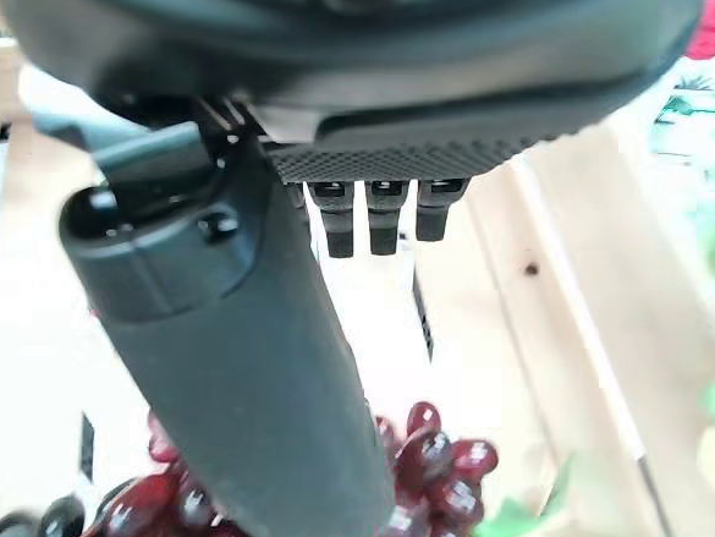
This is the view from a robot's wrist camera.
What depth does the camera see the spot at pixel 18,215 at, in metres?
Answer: That's 0.227 m.
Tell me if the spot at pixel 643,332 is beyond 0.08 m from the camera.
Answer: yes
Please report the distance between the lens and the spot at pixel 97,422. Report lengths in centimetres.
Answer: 18.1 cm from the camera.
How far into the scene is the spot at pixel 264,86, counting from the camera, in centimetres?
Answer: That's 5.0 cm.
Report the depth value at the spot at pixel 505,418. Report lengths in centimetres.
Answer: It's about 20.2 cm away.
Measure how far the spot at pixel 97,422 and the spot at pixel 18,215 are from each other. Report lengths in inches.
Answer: Straight line: 5.8 in.
